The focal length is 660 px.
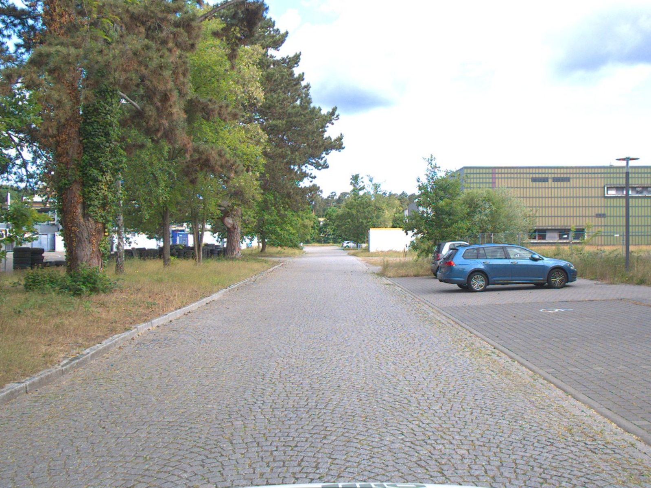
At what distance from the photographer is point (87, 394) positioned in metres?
7.09

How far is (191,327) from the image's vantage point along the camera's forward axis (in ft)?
40.1

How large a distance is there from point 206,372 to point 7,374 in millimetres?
2192

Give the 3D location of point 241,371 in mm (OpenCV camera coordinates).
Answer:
(-1034, 1485, 8080)

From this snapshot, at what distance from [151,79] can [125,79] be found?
0.45m

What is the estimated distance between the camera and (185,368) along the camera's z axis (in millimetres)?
8349

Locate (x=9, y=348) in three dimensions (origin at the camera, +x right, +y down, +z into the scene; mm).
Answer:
(-4217, 1333, 8854)

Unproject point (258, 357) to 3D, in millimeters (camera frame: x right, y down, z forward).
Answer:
(-915, 1492, 9062)

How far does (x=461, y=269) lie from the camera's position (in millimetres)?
21130

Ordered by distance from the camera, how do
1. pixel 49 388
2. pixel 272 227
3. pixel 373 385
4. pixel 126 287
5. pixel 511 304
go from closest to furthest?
pixel 373 385, pixel 49 388, pixel 511 304, pixel 126 287, pixel 272 227

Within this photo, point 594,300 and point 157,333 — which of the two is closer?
point 157,333

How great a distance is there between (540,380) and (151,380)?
4.65 meters

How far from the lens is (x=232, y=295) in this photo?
21329 mm

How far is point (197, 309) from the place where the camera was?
16.6 m

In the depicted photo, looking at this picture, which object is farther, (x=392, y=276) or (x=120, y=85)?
(x=392, y=276)

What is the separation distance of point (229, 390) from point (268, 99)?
3074 cm

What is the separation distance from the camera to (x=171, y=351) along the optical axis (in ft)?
32.4

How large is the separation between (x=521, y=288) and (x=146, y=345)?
14751 mm

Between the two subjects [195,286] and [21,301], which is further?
[195,286]

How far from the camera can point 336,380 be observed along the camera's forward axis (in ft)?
24.8

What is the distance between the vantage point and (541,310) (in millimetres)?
15249

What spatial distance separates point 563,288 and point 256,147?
18173 mm

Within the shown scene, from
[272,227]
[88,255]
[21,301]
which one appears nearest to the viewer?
[21,301]
